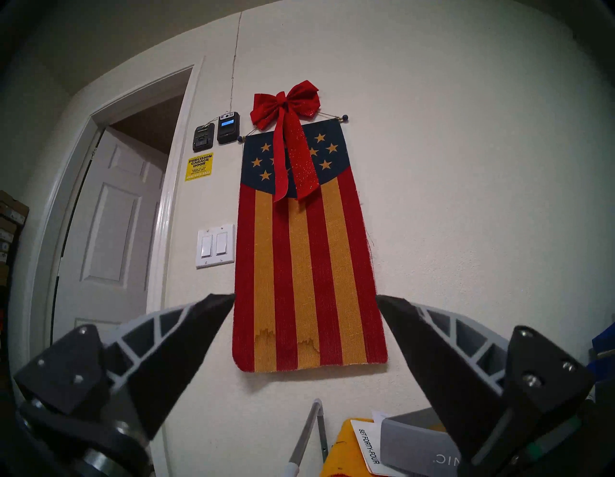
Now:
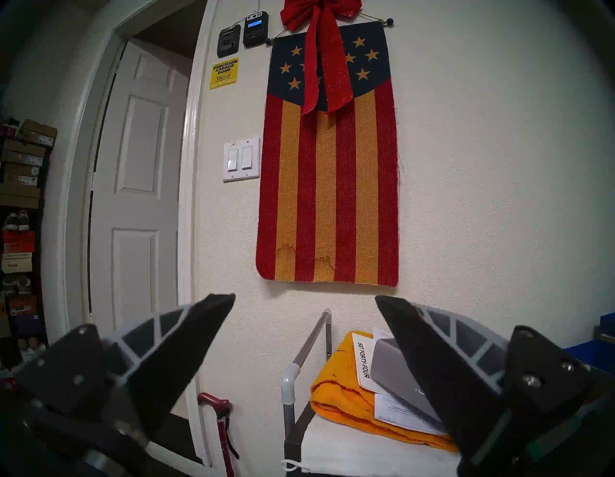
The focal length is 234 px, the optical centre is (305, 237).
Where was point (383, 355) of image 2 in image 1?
[392, 435]
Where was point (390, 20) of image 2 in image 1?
[345, 117]
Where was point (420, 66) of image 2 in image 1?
[374, 154]
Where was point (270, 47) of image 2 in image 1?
[242, 144]
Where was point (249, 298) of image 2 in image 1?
[228, 397]
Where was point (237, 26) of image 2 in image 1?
[212, 124]
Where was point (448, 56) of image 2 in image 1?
[397, 142]
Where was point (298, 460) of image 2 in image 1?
out of view
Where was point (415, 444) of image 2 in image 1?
out of view
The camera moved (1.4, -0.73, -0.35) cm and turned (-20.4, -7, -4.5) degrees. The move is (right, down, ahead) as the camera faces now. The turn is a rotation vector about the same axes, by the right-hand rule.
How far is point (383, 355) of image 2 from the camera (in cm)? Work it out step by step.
Match in image 1: (392, 435)
Lens distortion: too large to triangulate
Depth ≈ 23.9 cm
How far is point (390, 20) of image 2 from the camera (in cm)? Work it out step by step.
Match in image 1: (345, 117)
Lens distortion: too large to triangulate
Depth ≈ 53.7 cm
